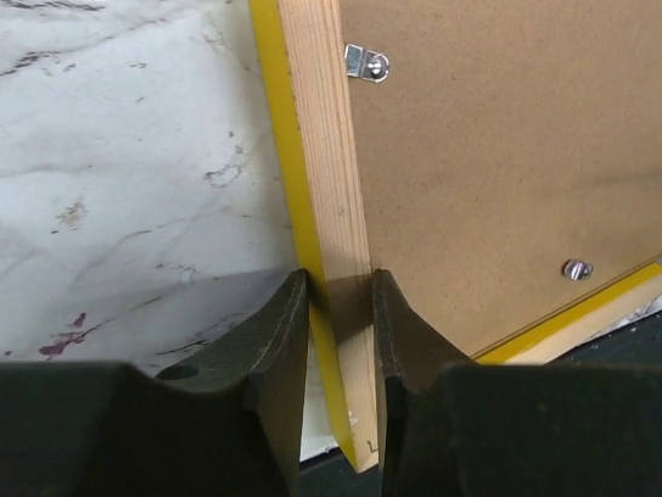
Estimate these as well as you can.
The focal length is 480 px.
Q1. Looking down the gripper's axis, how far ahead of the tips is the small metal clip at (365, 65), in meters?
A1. 0.037 meters ahead.

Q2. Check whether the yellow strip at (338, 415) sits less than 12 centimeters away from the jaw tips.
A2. yep

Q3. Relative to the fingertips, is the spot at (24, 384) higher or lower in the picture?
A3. The spot at (24, 384) is lower in the picture.

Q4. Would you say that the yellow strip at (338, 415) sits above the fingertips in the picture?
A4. Nope.

